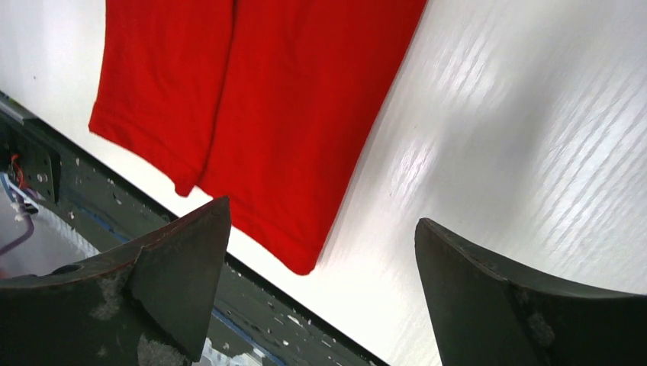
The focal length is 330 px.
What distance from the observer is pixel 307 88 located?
18.9cm

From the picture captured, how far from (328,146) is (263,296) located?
0.468 feet

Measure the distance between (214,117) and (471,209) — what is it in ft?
0.574

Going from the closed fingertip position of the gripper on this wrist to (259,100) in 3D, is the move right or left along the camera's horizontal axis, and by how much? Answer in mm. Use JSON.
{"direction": "left", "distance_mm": 38}

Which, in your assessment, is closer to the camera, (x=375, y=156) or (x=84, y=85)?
(x=375, y=156)

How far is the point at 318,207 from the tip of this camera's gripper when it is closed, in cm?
5.8

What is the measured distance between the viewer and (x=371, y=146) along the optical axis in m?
0.185

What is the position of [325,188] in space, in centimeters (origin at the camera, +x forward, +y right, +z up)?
(20.3, 0.0, -0.3)

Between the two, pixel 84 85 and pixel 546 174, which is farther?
pixel 84 85

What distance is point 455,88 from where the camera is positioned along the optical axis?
0.510 ft

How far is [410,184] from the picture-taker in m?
0.180

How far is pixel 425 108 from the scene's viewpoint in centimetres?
16.5

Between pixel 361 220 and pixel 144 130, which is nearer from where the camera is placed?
pixel 361 220

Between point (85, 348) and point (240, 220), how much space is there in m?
0.179

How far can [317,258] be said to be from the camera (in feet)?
0.728

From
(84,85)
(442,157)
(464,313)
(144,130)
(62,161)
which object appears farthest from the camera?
(62,161)

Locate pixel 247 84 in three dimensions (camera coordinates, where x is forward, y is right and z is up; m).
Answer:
(0.208, -0.049, 0.063)

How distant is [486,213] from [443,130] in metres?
0.047

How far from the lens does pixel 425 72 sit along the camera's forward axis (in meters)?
0.160

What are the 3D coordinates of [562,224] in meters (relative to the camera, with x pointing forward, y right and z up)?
(0.151, 0.109, -0.019)

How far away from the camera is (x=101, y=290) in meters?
0.067

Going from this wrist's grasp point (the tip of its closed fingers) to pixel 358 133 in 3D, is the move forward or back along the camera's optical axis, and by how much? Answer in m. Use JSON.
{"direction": "forward", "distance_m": 0.034}

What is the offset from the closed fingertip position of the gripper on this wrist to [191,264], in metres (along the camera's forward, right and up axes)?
(-0.040, -0.042, -0.010)

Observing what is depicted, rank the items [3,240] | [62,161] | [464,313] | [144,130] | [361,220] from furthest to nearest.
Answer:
[3,240] > [62,161] > [144,130] > [361,220] > [464,313]

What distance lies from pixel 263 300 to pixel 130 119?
183 millimetres

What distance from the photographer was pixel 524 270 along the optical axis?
8.4 centimetres

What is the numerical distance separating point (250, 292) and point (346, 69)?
0.194 metres
